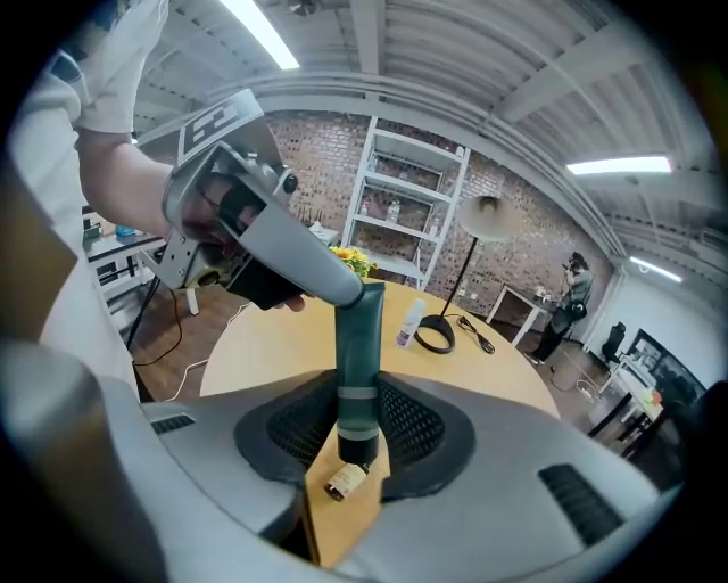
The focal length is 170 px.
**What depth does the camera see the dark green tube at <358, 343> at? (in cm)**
~10.1 centimeters.

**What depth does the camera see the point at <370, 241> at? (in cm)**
~233.9 centimeters.

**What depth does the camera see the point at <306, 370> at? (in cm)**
~31.3 centimeters.

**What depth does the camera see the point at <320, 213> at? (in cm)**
~225.5 centimeters.

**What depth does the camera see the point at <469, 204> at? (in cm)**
~32.9 centimeters.

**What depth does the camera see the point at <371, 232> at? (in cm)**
~229.4 centimeters.

